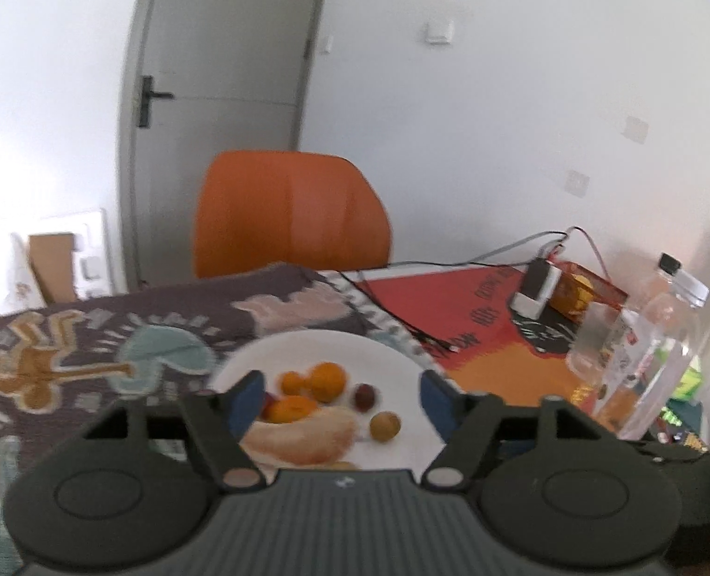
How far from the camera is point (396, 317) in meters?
0.458

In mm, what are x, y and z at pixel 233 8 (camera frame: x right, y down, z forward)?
(-536, -1276, 1111)

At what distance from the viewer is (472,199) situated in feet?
3.009

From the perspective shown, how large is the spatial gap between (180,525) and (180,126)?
1.635 meters

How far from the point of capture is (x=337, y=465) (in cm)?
22.8

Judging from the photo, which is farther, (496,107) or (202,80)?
(202,80)

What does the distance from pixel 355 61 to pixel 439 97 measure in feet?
1.667

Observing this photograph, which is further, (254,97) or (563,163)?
(254,97)

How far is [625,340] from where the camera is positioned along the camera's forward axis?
0.853ft

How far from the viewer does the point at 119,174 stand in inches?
47.53

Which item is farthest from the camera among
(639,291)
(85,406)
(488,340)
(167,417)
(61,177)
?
(61,177)

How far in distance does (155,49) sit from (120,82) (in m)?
0.205

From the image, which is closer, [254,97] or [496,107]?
[496,107]

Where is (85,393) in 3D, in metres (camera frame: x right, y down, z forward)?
(-0.254, 0.099, 0.242)

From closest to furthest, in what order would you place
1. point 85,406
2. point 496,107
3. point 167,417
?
1. point 167,417
2. point 85,406
3. point 496,107

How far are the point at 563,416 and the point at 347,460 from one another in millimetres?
211

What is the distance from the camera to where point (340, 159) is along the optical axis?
0.836 meters

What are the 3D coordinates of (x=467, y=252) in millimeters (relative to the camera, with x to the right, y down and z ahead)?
(327, -103, 962)

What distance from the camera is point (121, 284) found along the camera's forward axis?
4.648 ft

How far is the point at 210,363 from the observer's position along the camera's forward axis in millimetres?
324

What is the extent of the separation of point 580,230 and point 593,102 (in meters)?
0.312

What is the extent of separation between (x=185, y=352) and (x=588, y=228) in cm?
81.4

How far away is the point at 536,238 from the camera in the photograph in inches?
30.57
